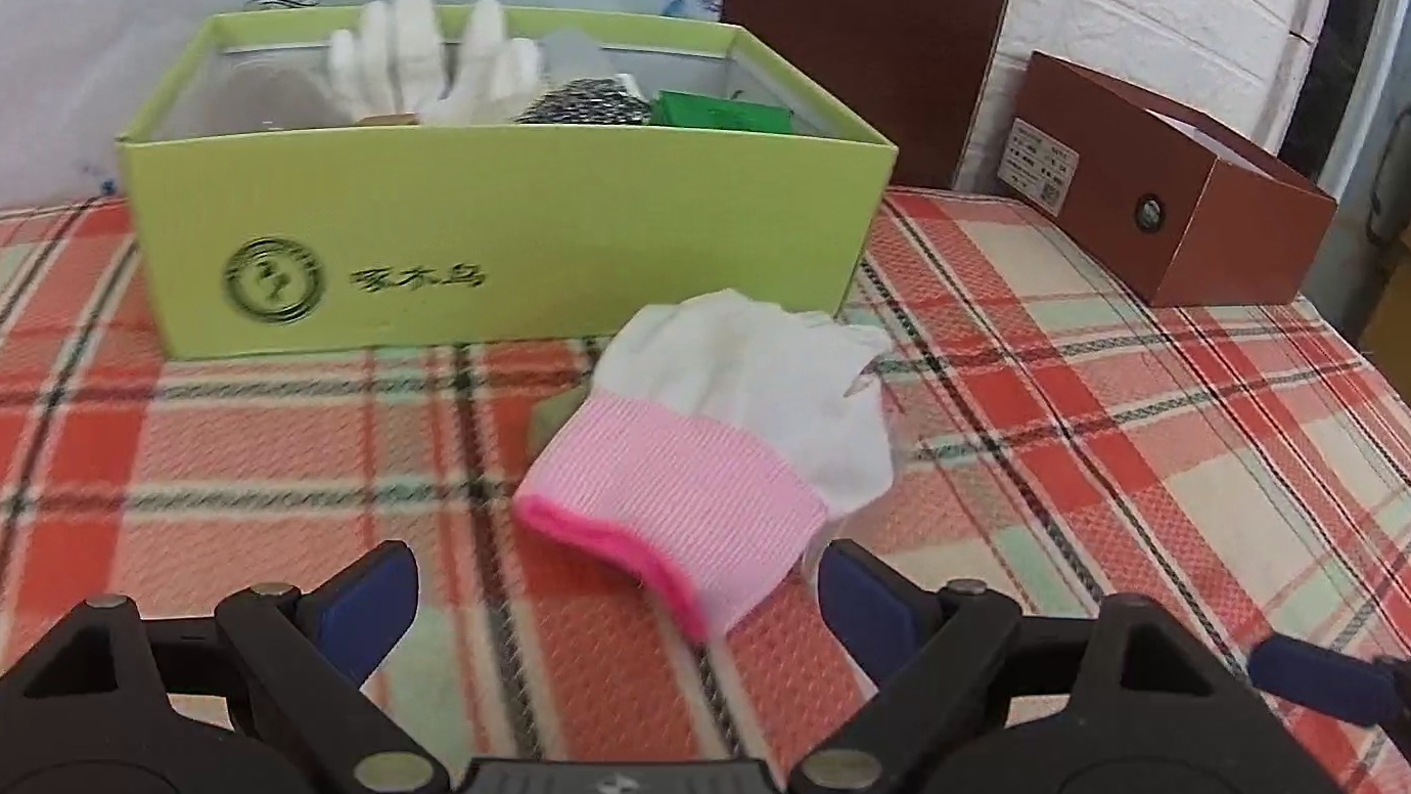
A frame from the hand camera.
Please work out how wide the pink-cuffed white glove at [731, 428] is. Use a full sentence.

To grasp the pink-cuffed white glove at [731, 428], the gripper must open about 9.0 cm.

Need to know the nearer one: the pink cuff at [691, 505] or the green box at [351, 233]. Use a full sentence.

In the comparison between the pink cuff at [691, 505] and the green box at [351, 233], the closer to the camera is the pink cuff.

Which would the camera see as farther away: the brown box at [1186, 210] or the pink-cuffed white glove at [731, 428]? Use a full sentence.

Of the brown box at [1186, 210] and the pink-cuffed white glove at [731, 428], the camera is farther from the brown box.

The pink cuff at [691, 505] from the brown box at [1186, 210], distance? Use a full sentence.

The pink cuff at [691, 505] and the brown box at [1186, 210] sit about 39.1 cm from each other.

